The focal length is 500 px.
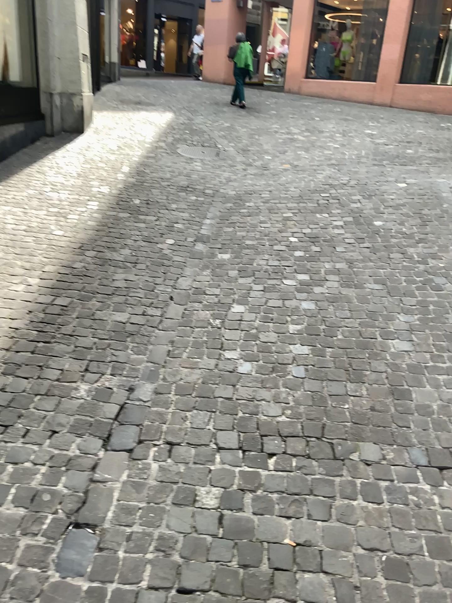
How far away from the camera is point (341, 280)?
351cm

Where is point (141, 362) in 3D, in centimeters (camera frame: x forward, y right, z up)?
(261, -44, -35)

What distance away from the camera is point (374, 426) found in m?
2.20

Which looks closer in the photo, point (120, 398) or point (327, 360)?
point (120, 398)

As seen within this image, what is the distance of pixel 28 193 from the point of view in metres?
4.91

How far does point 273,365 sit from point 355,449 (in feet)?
2.20

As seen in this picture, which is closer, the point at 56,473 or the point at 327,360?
the point at 56,473

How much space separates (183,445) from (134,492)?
0.30 m

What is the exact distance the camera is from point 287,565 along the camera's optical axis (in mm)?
1609

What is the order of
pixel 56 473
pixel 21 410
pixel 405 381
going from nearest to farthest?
pixel 56 473 → pixel 21 410 → pixel 405 381

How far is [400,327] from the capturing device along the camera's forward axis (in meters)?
2.93

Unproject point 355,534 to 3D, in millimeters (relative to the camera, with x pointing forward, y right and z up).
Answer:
(1715, 447, -821)

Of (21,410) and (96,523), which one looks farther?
(21,410)

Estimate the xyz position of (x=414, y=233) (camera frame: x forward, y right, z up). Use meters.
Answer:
(4.26, 1.61, 0.53)

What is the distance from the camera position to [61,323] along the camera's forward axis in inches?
114

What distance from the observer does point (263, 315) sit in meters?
3.07

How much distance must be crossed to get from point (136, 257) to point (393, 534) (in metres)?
2.68

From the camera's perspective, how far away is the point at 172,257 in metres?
3.85

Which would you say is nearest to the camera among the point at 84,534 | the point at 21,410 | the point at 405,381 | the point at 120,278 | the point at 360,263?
the point at 84,534

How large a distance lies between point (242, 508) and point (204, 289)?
178 cm

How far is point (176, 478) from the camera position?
6.34 feet

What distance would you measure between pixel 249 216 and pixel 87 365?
2.58 meters

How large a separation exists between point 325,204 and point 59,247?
8.51 ft
